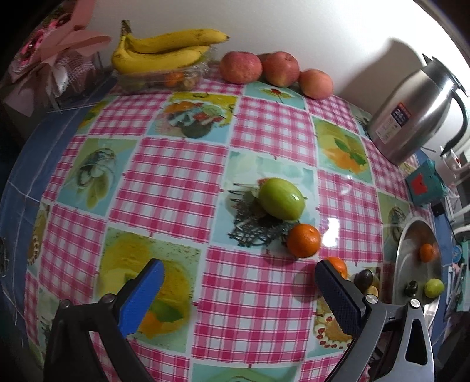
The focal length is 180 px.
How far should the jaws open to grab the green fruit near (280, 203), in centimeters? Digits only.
5.0
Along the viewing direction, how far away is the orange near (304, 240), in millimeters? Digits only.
162
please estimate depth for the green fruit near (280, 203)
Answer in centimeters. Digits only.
17.1
